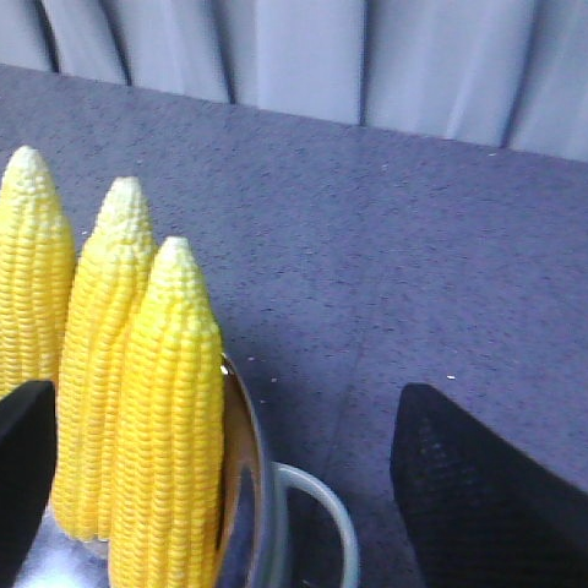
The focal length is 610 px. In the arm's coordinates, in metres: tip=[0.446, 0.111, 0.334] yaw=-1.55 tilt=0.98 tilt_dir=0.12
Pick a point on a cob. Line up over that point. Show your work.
Cob: at (115, 260)
Where the gripper would land: (272, 562)
Offset right in the picture ≈ -0.062 m
Offset up in the picture ≈ 0.113 m
Picture right, in the arm's axes = (cos(yaw), sin(yaw)) = (cos(-1.55), sin(-1.55)) = (0.021, -1.000)
Picture up, in the arm's axes = (-sin(yaw), cos(yaw)) = (1.000, 0.021)
Move = offset right * picture right + offset up * picture up = -0.062 * (0.021, -1.000) + 0.113 * (1.000, 0.021) = (0.112, 0.064) m
New position = tip + move = (0.446, 0.111) + (0.112, 0.064) = (0.558, 0.175) m
Length of the move = sqrt(0.112^2 + 0.064^2) = 0.129 m
Already lined up (within 0.02 m)? 0.129 >= 0.02, so no
